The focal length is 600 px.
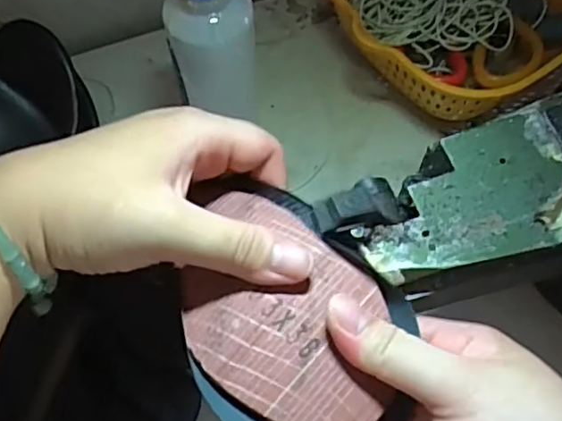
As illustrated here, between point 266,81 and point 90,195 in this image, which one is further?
point 266,81

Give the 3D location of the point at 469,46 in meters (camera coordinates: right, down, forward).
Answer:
(0.146, -0.126, 0.470)

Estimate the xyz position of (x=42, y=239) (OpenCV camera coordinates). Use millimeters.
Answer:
(-86, 11, 218)

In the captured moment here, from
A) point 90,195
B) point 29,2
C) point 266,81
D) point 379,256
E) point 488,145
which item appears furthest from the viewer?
point 266,81

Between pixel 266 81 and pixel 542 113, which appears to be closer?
pixel 542 113

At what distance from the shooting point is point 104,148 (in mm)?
235

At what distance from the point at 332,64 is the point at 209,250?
357 mm

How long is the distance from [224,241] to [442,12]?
0.34 m

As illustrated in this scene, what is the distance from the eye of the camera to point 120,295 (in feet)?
1.21

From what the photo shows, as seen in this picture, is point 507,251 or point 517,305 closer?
point 507,251

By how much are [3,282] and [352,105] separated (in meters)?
0.37

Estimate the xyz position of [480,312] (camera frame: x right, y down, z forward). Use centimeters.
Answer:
(14.5, 7.4, 43.2)

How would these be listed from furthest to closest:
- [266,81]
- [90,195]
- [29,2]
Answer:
[266,81] → [29,2] → [90,195]

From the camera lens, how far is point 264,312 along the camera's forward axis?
0.24m

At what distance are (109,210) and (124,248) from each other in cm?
1.5

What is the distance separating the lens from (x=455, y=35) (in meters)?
0.47

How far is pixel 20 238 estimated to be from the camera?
8.46 inches

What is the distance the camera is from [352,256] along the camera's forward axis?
0.825 feet

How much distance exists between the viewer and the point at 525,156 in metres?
0.28

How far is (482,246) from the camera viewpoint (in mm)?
261

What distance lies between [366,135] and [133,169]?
0.31 metres

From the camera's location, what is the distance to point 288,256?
9.29 inches

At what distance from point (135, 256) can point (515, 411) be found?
0.472ft
